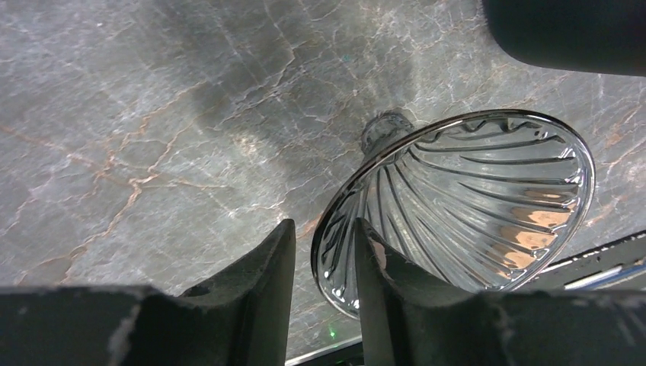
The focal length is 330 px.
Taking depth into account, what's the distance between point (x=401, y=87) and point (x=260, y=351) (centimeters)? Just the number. 14.8
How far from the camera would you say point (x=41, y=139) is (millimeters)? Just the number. 149
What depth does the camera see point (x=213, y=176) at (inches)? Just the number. 7.1
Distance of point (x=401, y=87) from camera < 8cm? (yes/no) No.
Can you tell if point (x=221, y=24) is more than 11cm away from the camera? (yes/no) Yes.
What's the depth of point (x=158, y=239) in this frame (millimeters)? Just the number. 195
